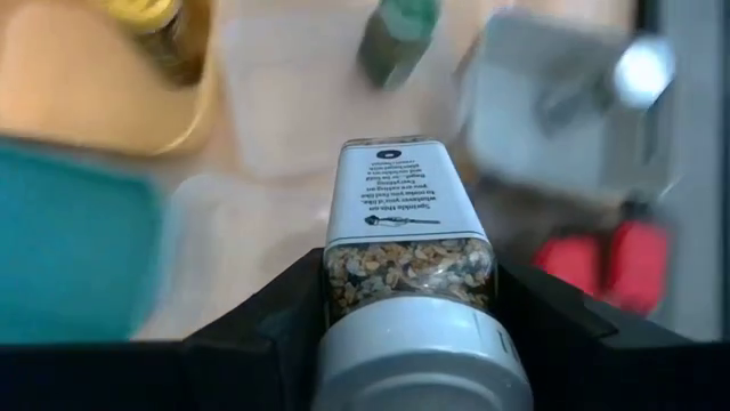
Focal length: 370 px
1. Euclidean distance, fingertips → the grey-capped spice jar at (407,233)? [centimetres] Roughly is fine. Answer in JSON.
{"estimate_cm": 2}
